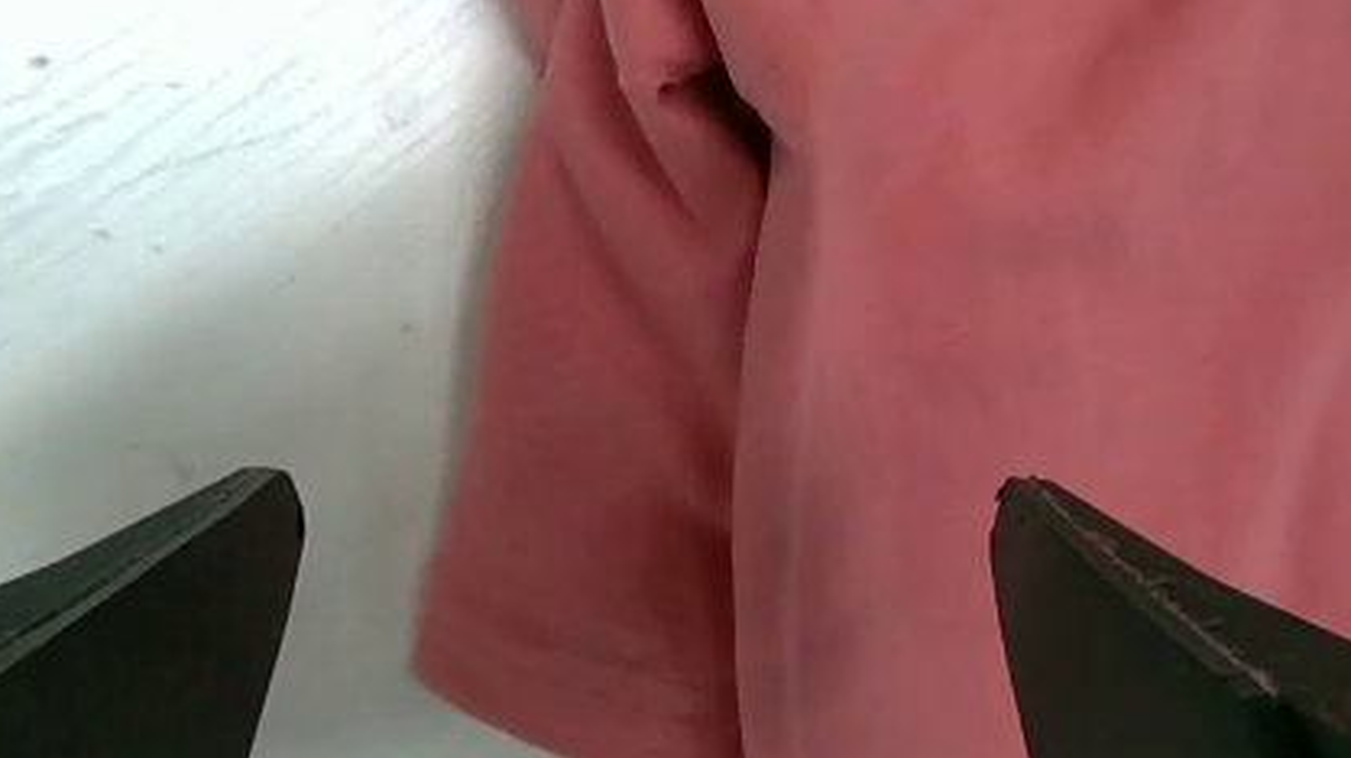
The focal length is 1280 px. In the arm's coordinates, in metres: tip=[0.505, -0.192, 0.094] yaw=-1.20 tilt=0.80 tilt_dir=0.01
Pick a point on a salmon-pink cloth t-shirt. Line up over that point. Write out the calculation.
Salmon-pink cloth t-shirt: pixel (1187, 98)
Going straight down, the gripper lands at: (532, 417)
Error right in the picture ≈ 0.113 m
Error up in the picture ≈ 0.050 m
Picture right, in the arm's axes = (cos(yaw), sin(yaw)) = (cos(-1.20), sin(-1.20)) = (0.362, -0.932)
Picture up, in the arm's axes = (-sin(yaw), cos(yaw)) = (0.932, 0.362)
Move = error right * picture right + error up * picture up = 0.113 * (0.362, -0.932) + 0.050 * (0.932, 0.362) = (0.088, -0.087) m
Target = tip + move = (0.505, -0.192) + (0.088, -0.087) = (0.593, -0.279) m
Length of the move = sqrt(0.088^2 + (-0.087)^2) = 0.124 m
Lined up already (within 0.02 m)? 0.124 >= 0.02, so no
